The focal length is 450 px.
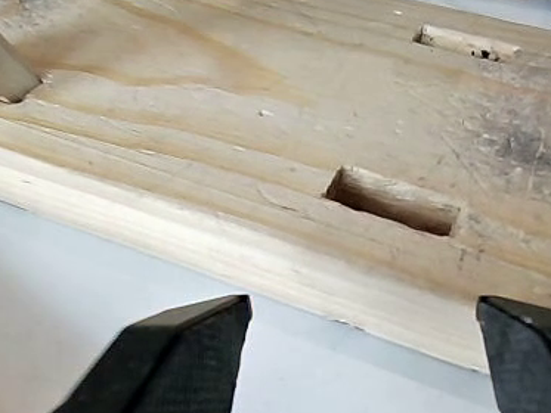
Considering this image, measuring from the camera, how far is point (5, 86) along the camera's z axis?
6.38 inches

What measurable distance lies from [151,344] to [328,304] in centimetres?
6.1

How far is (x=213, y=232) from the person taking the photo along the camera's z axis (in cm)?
12.3

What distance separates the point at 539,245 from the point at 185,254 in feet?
0.32

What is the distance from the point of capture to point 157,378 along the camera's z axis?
63 mm

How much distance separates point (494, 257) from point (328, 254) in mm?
41

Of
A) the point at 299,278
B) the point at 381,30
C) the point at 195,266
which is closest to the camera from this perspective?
the point at 299,278

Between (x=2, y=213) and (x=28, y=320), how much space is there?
46 millimetres

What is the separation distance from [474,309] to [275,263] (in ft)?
0.17

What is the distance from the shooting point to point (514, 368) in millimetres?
69

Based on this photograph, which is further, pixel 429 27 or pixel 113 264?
pixel 429 27

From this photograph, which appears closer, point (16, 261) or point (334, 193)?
point (334, 193)

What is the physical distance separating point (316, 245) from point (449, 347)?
0.149ft

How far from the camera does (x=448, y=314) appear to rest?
9.7 centimetres

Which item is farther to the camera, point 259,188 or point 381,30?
point 381,30

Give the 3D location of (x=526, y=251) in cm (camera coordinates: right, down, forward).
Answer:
(6.2, 1.1, 10.3)

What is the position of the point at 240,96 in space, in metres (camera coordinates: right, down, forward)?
(-0.010, -0.034, 0.153)

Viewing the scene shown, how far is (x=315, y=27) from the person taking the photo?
18.3 centimetres

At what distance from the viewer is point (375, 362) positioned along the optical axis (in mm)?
116

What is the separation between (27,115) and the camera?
156 millimetres

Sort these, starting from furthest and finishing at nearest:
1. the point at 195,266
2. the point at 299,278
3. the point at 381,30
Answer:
the point at 381,30 → the point at 195,266 → the point at 299,278

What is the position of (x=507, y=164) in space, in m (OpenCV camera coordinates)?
(0.067, -0.013, 0.124)

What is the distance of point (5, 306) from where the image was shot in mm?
140
